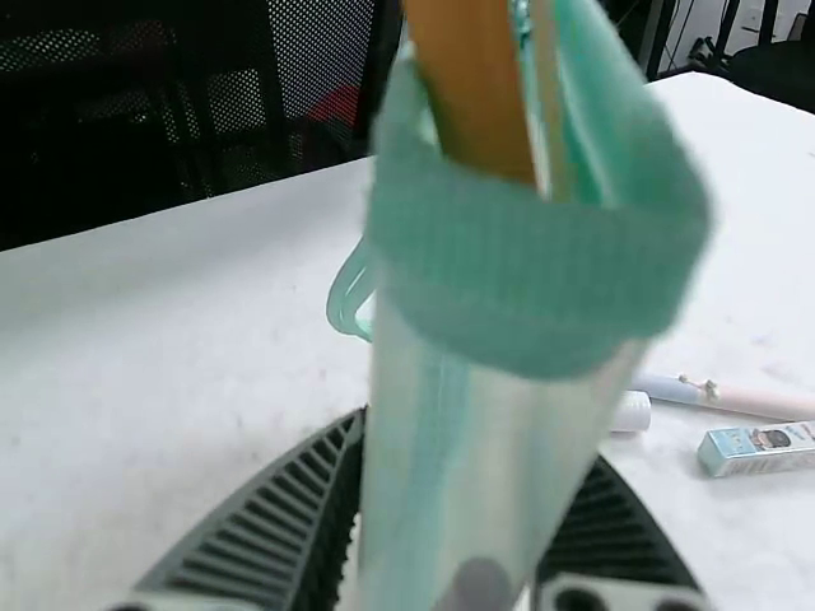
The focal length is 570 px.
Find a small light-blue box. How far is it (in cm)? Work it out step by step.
Position in the image: (758, 448)
Edges: (755, 428), (759, 472)
Apparent size = sqrt((759 - 755)^2 + (472 - 428)^2) = 44 px
Actual size: about 2.0 cm
Depth = focal length * actual size / apparent size = 570 * 2.0 / 44 = 25.9 cm
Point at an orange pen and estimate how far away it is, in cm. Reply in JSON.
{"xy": [471, 89], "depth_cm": 6.5}
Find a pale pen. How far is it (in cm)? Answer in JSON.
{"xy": [713, 396], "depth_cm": 29.6}
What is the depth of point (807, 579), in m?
0.228
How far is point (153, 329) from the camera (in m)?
0.345
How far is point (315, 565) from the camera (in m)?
0.088
